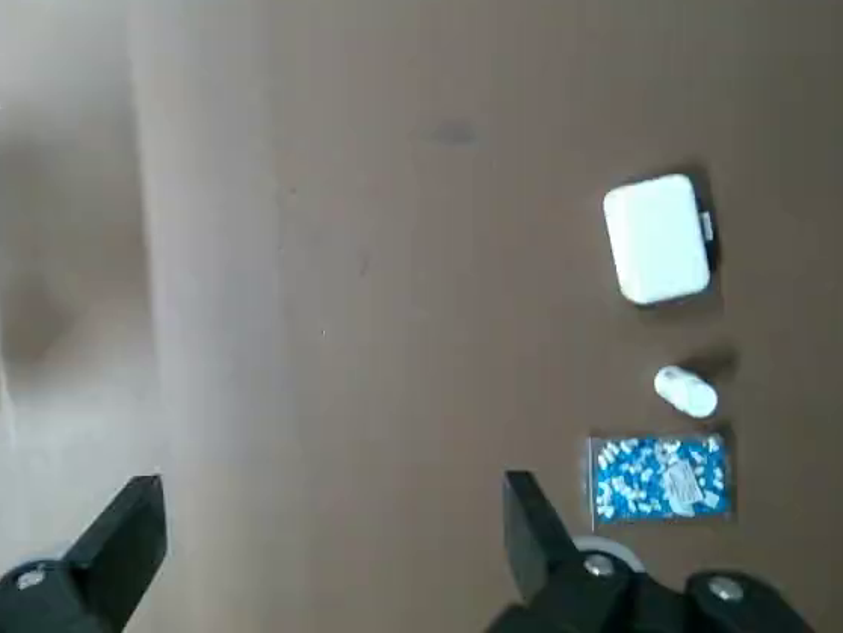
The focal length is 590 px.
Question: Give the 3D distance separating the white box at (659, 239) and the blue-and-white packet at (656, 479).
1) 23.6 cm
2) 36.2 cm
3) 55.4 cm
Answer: 1

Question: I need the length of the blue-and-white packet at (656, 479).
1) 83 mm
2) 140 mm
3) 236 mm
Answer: 2

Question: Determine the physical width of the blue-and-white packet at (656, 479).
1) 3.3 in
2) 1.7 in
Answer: 1

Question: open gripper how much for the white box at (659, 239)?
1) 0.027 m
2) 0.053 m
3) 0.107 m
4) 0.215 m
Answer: 3

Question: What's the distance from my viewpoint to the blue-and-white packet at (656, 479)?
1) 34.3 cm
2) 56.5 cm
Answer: 2

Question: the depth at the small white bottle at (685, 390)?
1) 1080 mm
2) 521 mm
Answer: 2

